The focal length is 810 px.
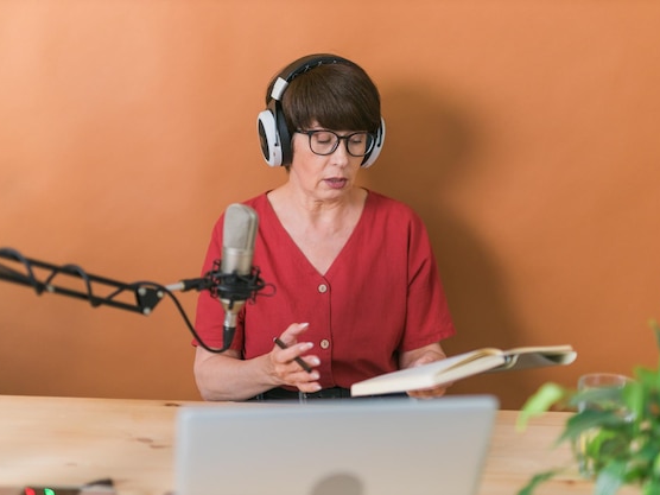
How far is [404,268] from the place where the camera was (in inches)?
76.6

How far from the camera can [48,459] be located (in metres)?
1.40

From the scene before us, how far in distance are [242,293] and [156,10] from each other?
1087mm

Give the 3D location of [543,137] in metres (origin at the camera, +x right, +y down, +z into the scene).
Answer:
(0.56, -0.29, 2.14)

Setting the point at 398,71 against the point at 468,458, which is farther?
the point at 398,71

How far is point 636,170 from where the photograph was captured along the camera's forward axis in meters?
2.16

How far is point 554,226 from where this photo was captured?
2193 mm

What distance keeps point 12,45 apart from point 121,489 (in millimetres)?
1200

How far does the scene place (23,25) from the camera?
6.51 feet

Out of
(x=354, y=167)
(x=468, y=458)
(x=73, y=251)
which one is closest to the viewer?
(x=468, y=458)

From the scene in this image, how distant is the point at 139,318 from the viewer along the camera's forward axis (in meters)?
2.21

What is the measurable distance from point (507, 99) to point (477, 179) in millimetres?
222

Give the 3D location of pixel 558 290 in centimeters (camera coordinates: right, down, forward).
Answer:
(62, 12, 223)

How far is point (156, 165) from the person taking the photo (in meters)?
2.10

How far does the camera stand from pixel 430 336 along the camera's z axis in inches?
76.2

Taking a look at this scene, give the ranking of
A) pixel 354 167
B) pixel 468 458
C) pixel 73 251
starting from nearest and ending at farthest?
1. pixel 468 458
2. pixel 354 167
3. pixel 73 251

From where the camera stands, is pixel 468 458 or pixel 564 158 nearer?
pixel 468 458

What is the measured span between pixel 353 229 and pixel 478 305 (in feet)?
1.67

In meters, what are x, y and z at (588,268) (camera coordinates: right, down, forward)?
(0.70, 0.06, 2.22)

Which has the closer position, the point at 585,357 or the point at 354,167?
the point at 354,167

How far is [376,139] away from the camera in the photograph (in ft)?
5.97

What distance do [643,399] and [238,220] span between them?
0.58 meters

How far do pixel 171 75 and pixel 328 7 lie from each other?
43 centimetres
